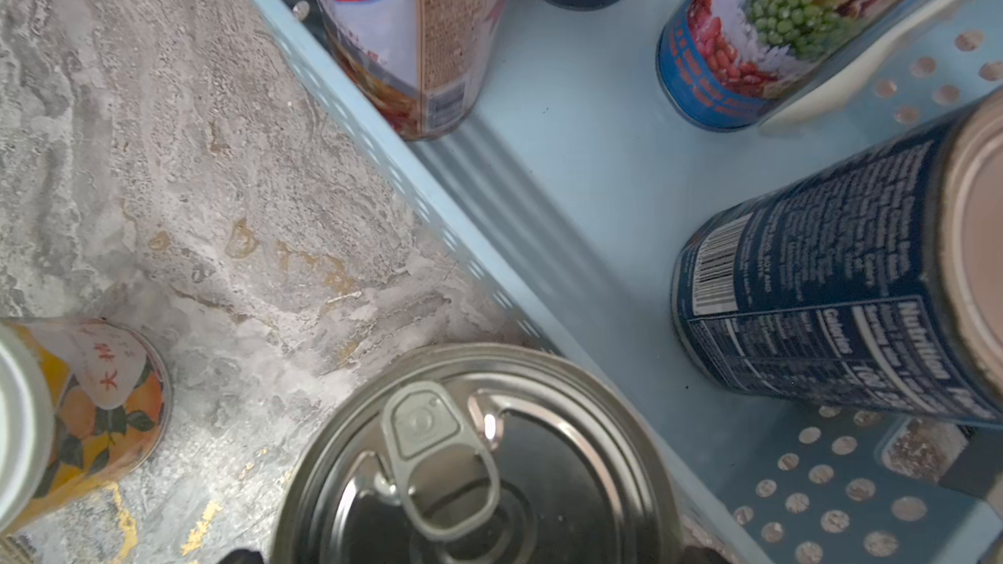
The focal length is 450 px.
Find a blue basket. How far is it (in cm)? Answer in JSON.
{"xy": [567, 190], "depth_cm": 21.4}
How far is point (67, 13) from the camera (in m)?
0.197
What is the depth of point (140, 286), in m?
0.193
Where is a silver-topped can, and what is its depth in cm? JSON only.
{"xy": [477, 543], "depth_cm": 9.5}
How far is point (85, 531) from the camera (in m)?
0.185
